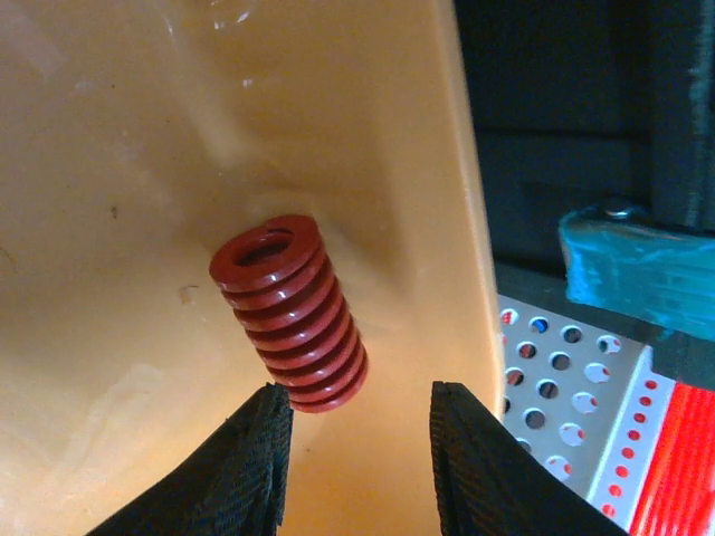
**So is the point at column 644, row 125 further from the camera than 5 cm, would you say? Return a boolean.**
true

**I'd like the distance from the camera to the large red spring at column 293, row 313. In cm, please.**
Close to 10.7 cm.

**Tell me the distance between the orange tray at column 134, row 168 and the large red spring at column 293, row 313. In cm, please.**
Estimated: 5.0 cm.

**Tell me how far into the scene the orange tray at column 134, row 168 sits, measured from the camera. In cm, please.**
10.0 cm, roughly.

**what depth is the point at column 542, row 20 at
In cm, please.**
Estimated at 9.9 cm.

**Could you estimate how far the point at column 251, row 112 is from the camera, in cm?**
11.3 cm or so.

